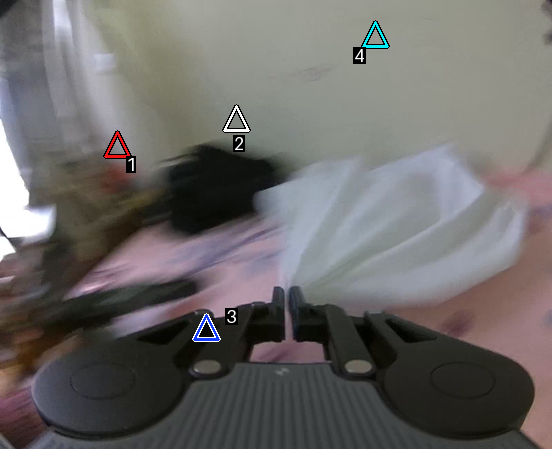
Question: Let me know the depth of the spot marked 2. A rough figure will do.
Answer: 540 millimeters.

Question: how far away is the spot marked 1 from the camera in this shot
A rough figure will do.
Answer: 683 millimeters.

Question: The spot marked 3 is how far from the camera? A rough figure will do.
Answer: 78 millimeters.

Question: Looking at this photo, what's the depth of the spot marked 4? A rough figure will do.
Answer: 273 millimeters.

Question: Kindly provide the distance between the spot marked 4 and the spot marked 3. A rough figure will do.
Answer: 404 millimeters.

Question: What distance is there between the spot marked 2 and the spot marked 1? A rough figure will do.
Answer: 461 millimeters.

